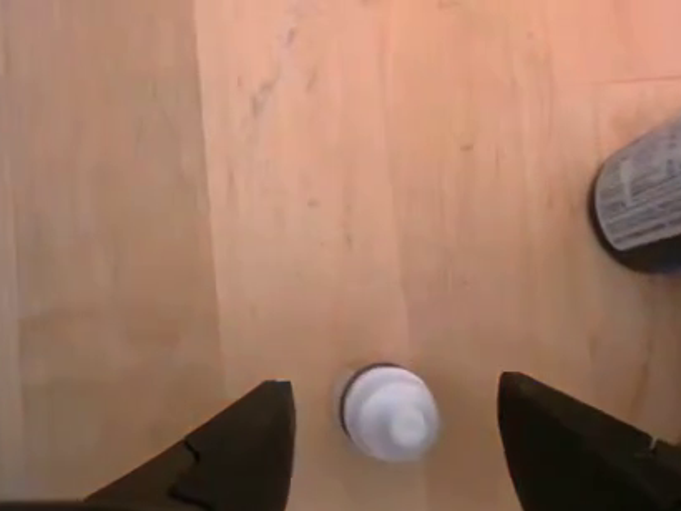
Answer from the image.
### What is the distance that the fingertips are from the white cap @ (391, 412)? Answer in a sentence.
The Euclidean distance from the gripper fingertips to the white cap @ (391, 412) is 10 mm.

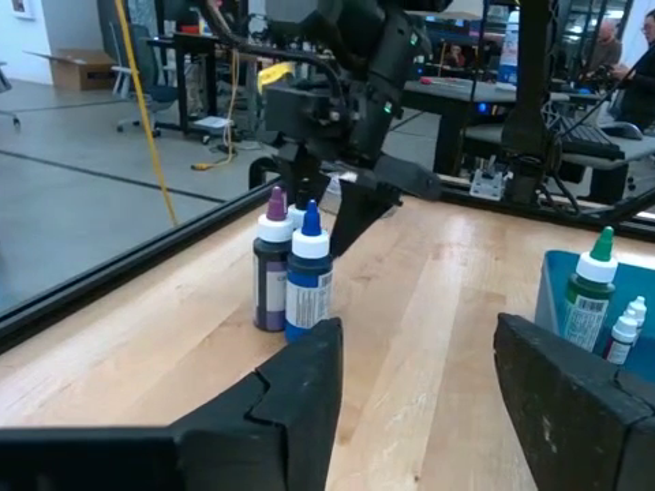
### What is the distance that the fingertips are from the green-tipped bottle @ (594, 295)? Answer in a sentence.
The Euclidean distance from the gripper fingertips to the green-tipped bottle @ (594, 295) is 267 mm.

